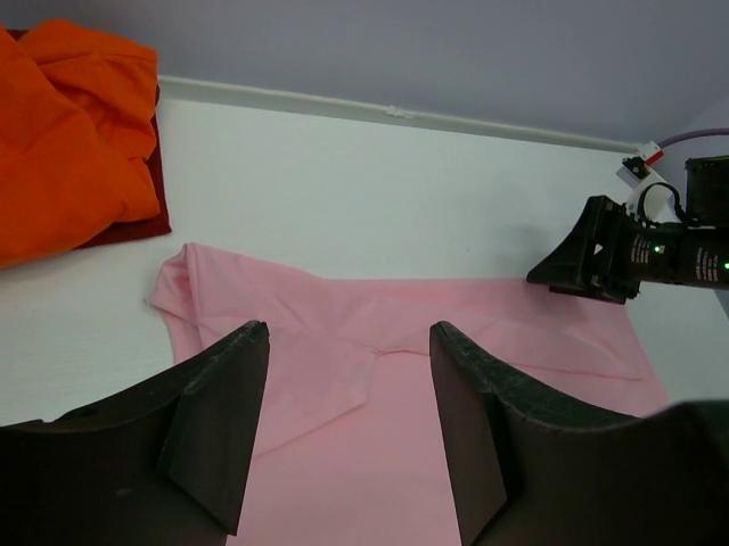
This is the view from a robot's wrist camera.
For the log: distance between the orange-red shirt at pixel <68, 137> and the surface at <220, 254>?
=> About 157 mm, straight-line.
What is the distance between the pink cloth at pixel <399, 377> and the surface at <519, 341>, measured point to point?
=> Just about 163 mm.
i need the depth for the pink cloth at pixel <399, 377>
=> About 443 mm from the camera.
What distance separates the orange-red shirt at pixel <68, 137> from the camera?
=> It's 373 mm away.
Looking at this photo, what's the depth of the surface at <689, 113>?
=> It's roughly 765 mm from the lens.
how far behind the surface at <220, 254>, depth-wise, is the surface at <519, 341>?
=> About 85 mm.
